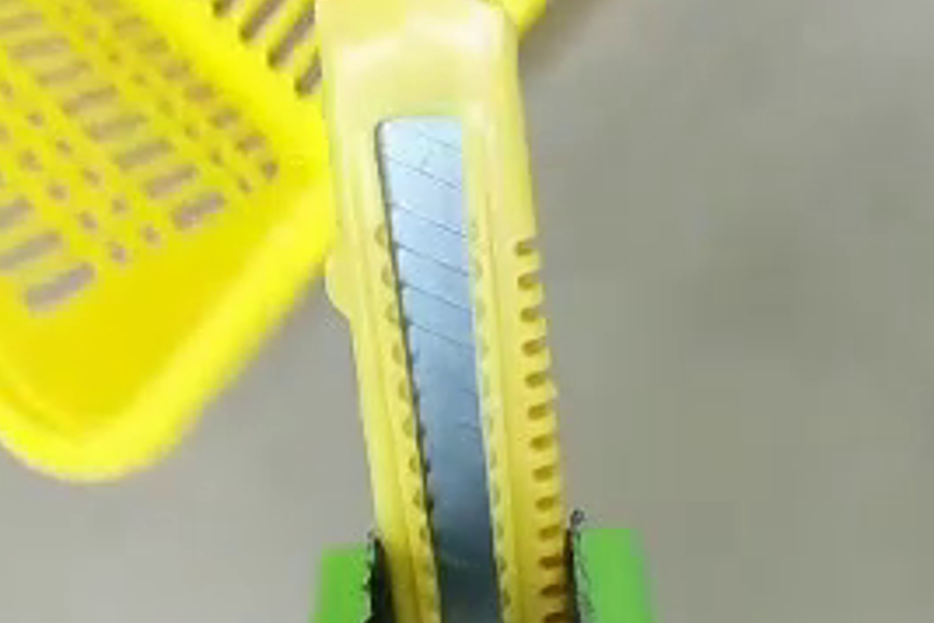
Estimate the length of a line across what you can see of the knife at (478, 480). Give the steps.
True size ~ 2.1 cm
Edge pixels: (374, 487), (562, 475)
Apparent size = sqrt((562 - 374)**2 + (487 - 475)**2) = 188 px
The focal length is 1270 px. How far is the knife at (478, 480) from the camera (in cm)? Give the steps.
Depth = focal length * true size / apparent size = 1270 * 2.1 / 188 = 14.2 cm
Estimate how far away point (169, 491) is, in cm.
49.0
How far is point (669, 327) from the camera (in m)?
0.42
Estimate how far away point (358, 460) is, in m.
0.46
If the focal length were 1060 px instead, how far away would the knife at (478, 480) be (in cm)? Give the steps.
Depth = focal length * true size / apparent size = 1060 * 2.1 / 188 = 11.8 cm
